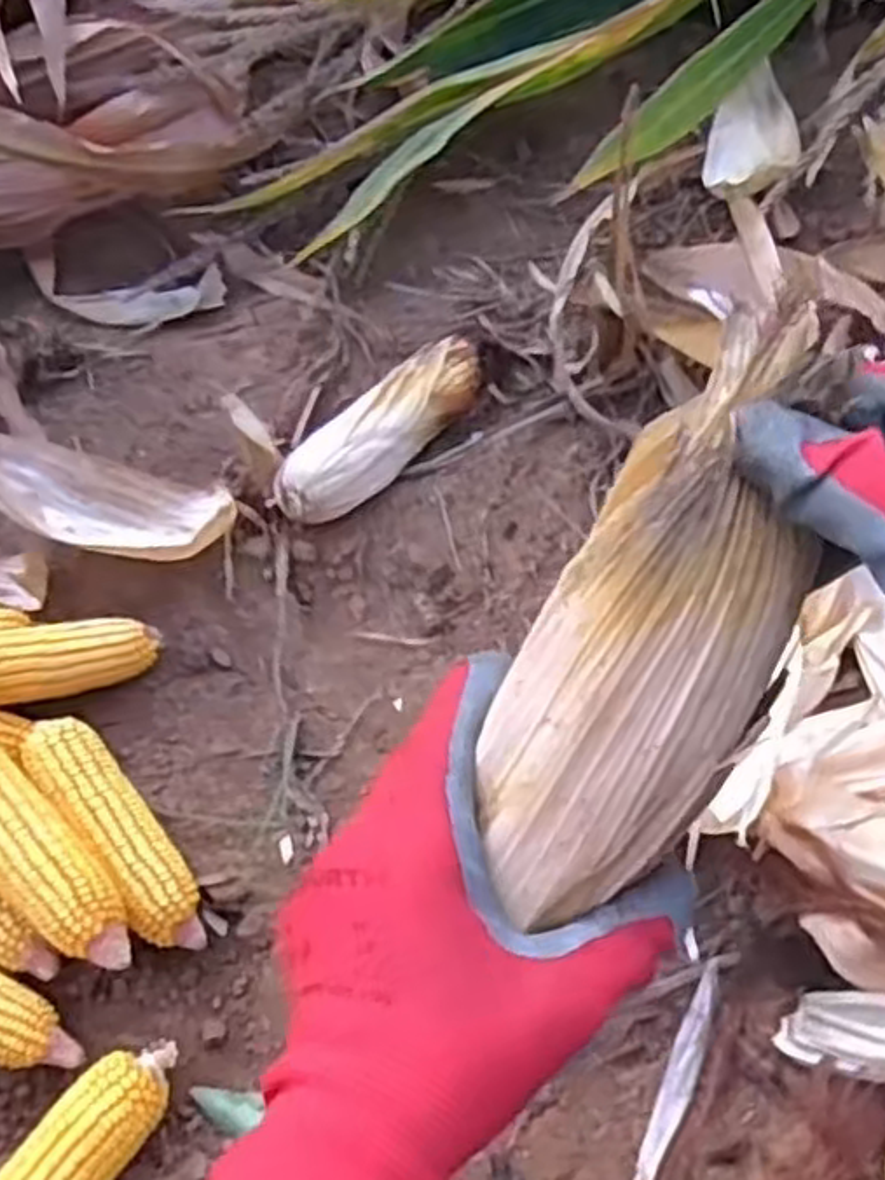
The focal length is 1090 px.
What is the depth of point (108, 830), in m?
0.71
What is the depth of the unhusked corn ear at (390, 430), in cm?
89.7
